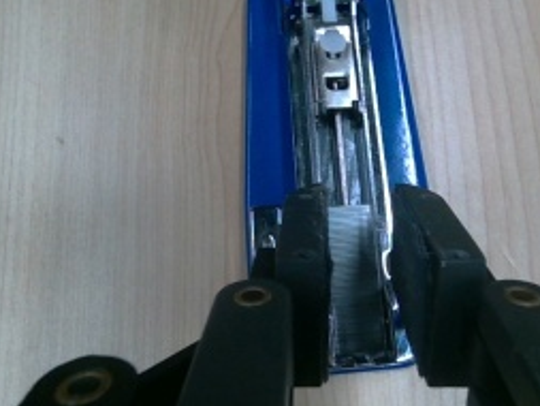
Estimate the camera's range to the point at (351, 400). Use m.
Its depth is about 0.138 m.
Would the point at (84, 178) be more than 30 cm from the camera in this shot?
No
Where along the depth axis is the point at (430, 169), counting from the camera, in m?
About 0.149 m.
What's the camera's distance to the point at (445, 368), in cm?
The camera is 7.7 cm from the point at (445, 368).
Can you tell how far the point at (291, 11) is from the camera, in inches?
4.8 in.
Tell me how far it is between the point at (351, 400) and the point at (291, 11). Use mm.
113 mm or so.
